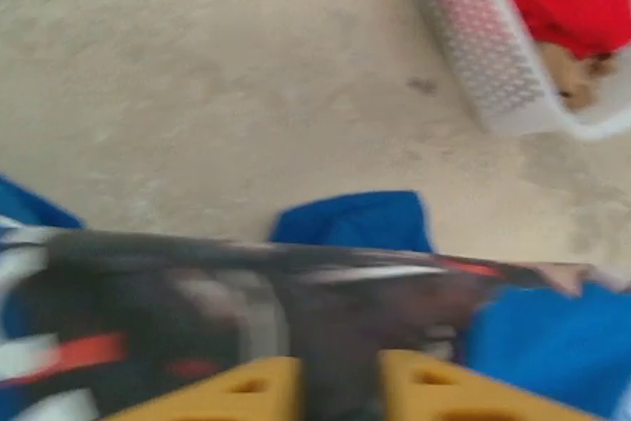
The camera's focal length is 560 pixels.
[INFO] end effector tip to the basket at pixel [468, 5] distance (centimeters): 43.7
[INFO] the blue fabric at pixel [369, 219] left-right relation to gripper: right
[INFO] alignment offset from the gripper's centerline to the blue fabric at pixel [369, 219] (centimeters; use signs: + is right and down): (2.7, 14.4)
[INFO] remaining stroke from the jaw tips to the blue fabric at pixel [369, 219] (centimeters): 29.5
